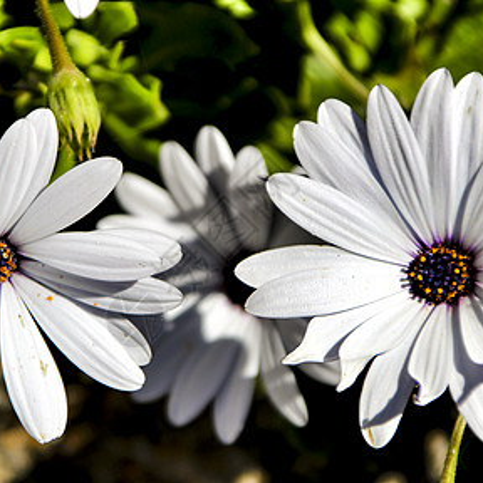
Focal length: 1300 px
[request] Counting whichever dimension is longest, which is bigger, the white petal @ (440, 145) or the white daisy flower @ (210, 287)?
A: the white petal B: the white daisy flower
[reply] B
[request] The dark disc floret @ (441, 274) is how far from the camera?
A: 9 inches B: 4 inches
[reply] A
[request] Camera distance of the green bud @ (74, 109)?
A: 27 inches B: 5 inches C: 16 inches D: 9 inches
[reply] D
